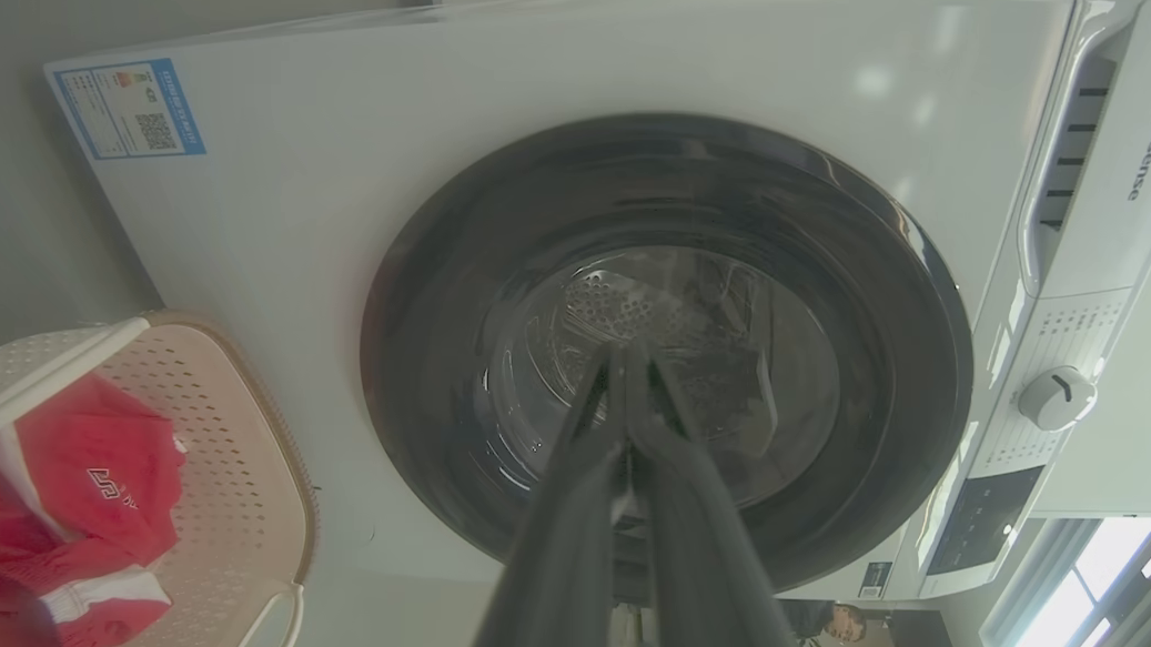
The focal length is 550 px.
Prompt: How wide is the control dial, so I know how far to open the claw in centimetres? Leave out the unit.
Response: 5.4

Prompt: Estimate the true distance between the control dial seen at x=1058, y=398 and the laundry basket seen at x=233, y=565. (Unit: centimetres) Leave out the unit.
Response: 76.2

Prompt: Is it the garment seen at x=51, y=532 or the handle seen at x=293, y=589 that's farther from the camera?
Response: handle

